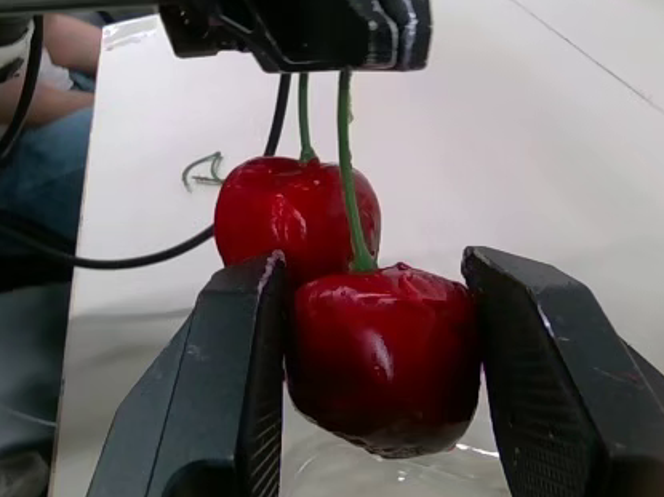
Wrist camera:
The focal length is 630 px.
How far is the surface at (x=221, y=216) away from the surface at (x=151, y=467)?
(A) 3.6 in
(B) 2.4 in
(B) 2.4 in
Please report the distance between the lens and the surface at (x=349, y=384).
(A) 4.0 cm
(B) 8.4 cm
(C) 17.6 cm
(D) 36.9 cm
(B) 8.4 cm
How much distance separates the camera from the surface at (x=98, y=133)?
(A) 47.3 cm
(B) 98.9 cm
(A) 47.3 cm
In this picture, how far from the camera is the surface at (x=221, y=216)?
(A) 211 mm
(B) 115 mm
(B) 115 mm
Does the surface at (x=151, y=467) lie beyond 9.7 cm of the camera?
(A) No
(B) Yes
(A) No
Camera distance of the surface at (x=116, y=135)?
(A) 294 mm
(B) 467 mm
(B) 467 mm
